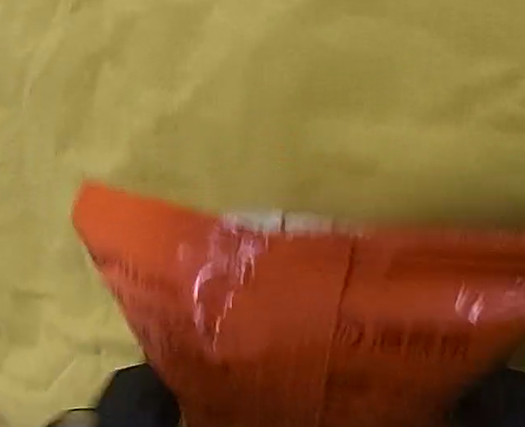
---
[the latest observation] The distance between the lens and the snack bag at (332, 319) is 0.07 metres.
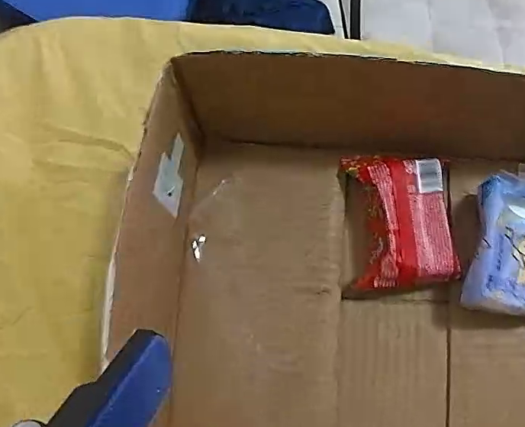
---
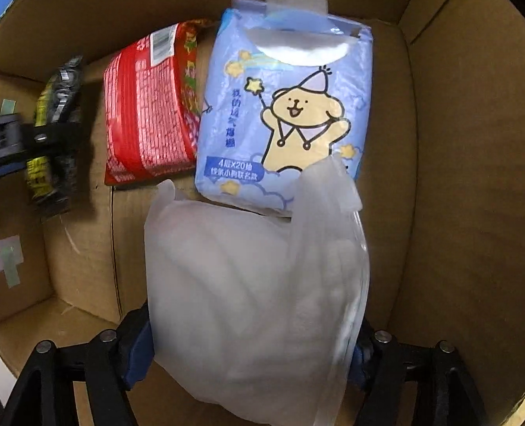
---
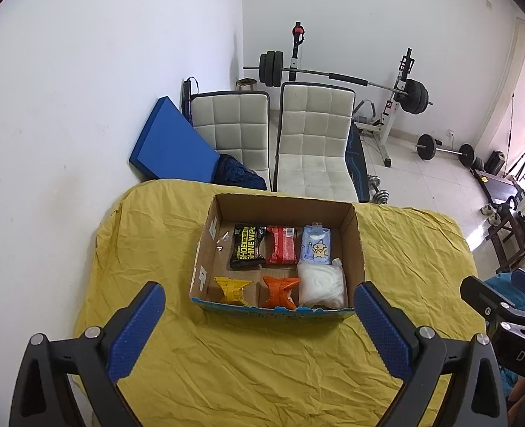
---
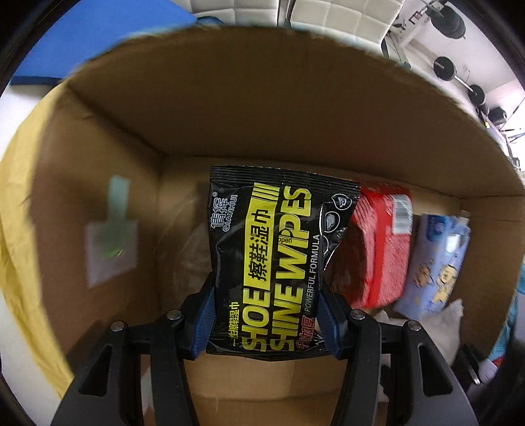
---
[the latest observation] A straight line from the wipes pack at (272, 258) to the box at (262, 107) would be 0.07 metres long.
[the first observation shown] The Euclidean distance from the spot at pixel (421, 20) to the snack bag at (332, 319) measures 0.07 metres.
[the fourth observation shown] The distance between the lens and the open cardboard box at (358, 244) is 0.47 metres.
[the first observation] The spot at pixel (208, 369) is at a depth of 0.08 metres.
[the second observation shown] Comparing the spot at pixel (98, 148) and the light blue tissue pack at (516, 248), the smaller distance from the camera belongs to the light blue tissue pack at (516, 248).
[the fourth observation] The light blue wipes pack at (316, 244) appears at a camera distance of 0.54 metres.
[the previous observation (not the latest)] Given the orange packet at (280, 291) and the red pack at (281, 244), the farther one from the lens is the red pack.
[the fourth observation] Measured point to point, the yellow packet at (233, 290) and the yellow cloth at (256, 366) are 0.18 metres apart.
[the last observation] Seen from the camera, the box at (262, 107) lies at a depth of 0.09 metres.
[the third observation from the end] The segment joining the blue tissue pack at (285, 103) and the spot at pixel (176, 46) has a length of 0.09 metres.
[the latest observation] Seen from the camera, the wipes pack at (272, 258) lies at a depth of 0.09 metres.
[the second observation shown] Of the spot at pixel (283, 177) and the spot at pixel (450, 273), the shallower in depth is the spot at pixel (450, 273).
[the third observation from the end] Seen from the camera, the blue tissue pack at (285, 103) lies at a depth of 0.09 metres.
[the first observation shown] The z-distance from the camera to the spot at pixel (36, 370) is 0.17 metres.
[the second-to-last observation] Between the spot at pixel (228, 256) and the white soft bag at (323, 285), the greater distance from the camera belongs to the spot at pixel (228, 256).
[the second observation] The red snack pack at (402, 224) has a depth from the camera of 0.32 metres.
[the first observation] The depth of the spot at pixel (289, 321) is 0.07 metres.
